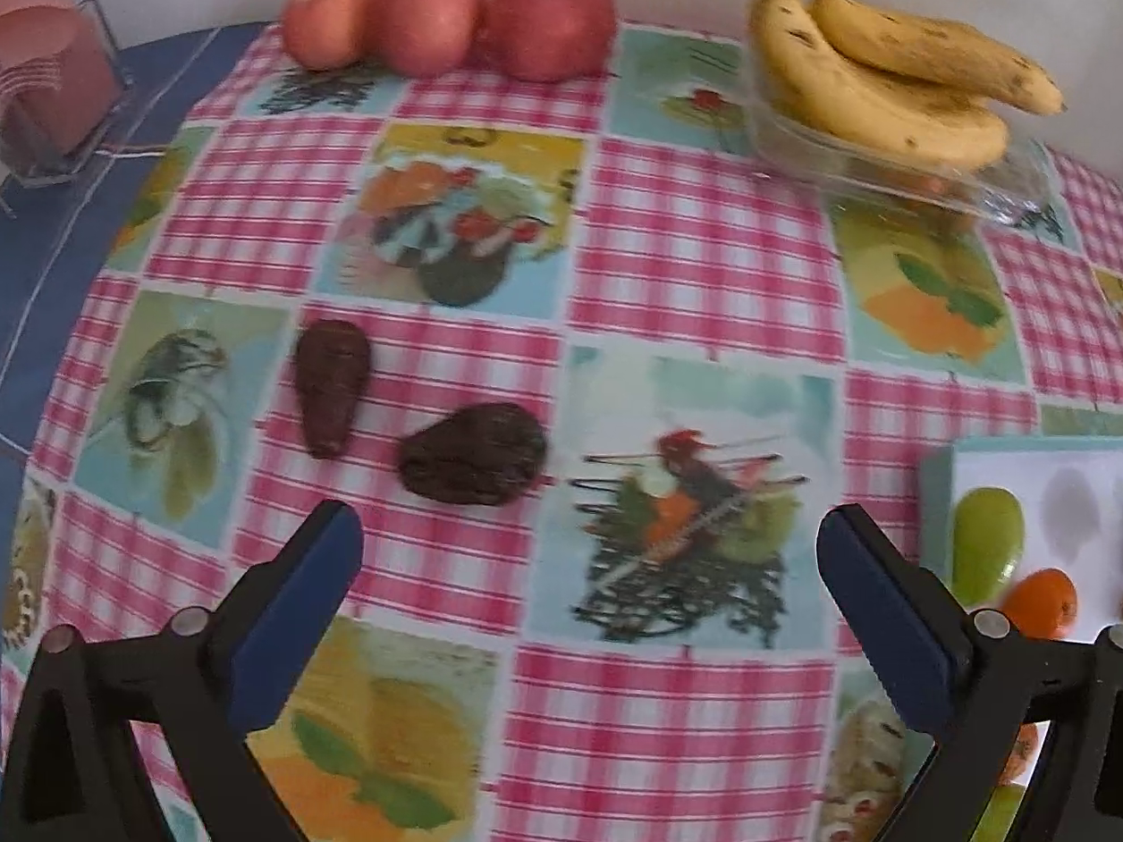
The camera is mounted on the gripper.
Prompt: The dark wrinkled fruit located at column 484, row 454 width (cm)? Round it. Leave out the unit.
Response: 3

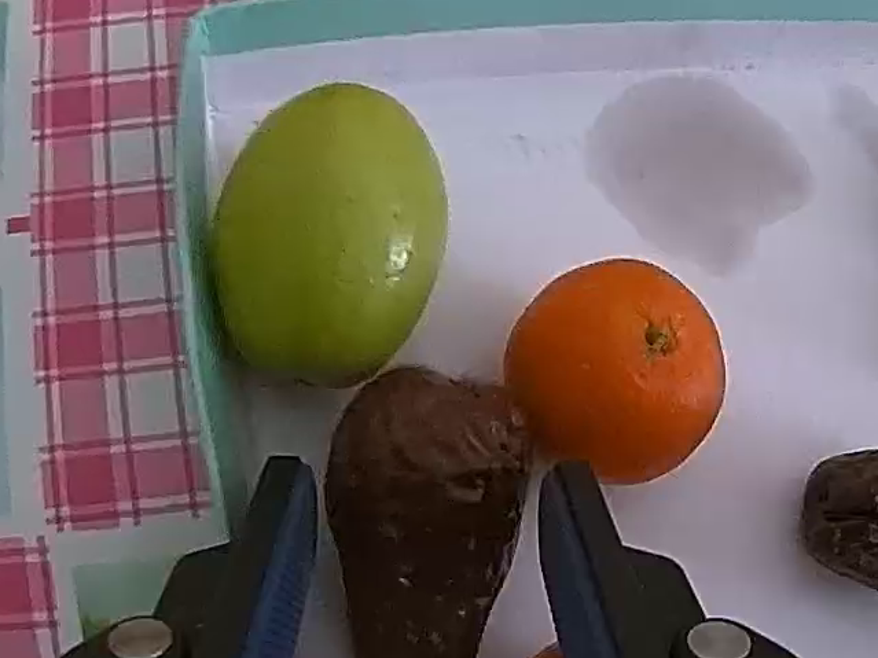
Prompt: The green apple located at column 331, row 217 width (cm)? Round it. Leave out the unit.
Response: 4

